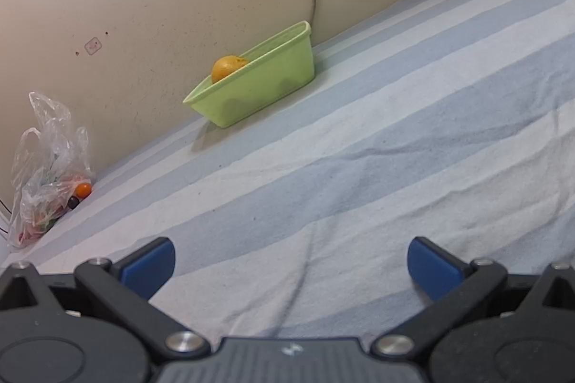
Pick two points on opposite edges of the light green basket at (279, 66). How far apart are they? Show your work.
Real size ≈ 15.1 cm
Edges: (197, 111), (311, 48)
Size in pixels = sqrt((311 - 197)^2 + (111 - 48)^2) = 130 px
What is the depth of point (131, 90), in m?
0.612
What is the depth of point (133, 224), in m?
0.340
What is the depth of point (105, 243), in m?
0.344
